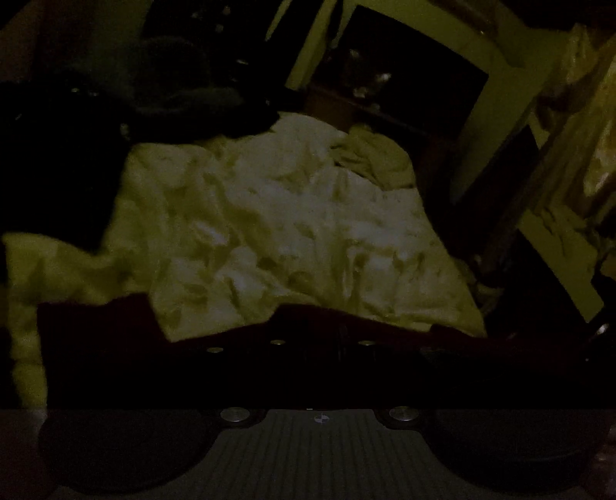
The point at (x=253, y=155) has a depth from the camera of 61.9 centimeters.
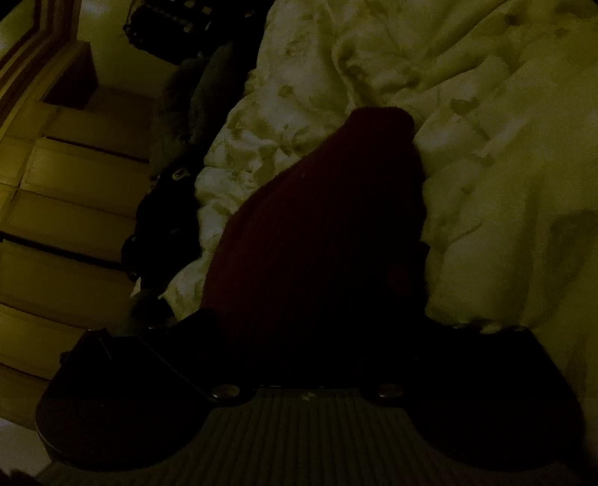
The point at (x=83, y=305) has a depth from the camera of 126.5 centimeters.
